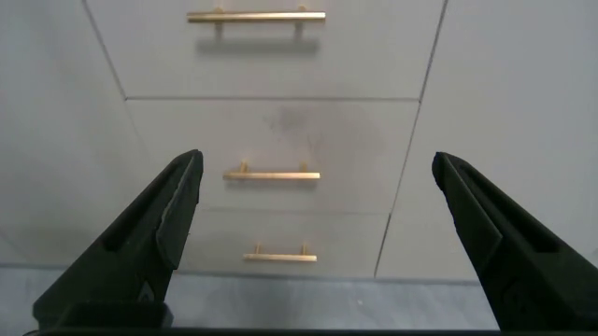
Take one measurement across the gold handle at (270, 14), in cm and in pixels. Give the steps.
Real size ≈ 14.7 cm
Edge pixels: (187, 16), (325, 14)
Size in pixels = √((325 − 187)² + (16 − 14)²) = 138 px
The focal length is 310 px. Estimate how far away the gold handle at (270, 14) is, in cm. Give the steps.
Distance = focal length × real size / size in pixels = 310 × 14.7 / 138 = 33.0 cm
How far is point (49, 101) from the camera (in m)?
0.431
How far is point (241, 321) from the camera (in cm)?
72.3
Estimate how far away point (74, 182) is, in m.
0.549
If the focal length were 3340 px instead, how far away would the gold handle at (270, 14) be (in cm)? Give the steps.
Distance = focal length × real size / size in pixels = 3340 × 14.7 / 138 = 355.8 cm
